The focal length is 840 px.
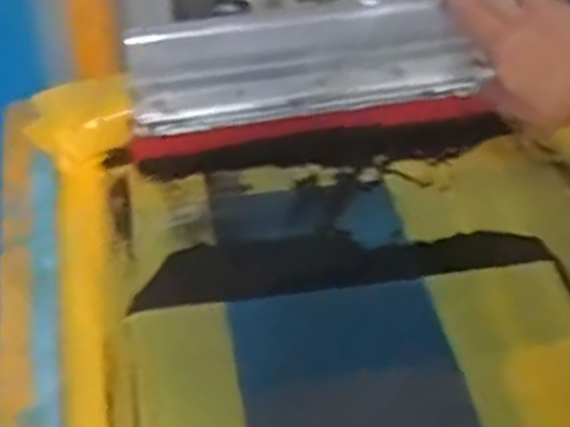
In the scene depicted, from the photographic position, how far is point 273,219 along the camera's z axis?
703 millimetres

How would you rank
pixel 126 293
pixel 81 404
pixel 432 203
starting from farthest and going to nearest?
1. pixel 432 203
2. pixel 126 293
3. pixel 81 404

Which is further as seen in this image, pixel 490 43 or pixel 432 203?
pixel 432 203

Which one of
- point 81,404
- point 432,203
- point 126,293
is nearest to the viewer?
point 81,404

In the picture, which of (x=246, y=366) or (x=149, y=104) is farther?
(x=149, y=104)

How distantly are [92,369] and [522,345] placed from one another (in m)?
0.310

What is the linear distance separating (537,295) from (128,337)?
1.026 feet

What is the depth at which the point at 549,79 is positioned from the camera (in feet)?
1.852

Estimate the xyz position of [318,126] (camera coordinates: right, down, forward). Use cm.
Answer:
(2.9, -7.6, 73.4)

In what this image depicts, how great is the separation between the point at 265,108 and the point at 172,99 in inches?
3.17

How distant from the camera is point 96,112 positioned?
0.731 meters

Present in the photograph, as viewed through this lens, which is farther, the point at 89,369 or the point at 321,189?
the point at 321,189

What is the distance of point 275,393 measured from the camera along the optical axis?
0.608m

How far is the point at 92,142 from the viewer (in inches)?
28.69

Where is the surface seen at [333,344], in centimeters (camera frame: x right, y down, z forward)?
(3.5, 9.4, 61.6)

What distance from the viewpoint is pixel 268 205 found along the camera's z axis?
71.4 centimetres

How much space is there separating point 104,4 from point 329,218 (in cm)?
56.8

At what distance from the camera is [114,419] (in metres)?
0.588

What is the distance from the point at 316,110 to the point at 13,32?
0.480 meters

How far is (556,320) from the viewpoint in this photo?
64.5 centimetres

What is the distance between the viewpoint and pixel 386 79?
28.58 inches

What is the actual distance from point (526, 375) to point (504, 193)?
0.178 metres

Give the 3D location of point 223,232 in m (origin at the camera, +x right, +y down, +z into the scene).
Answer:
(-0.050, 0.015, 0.687)
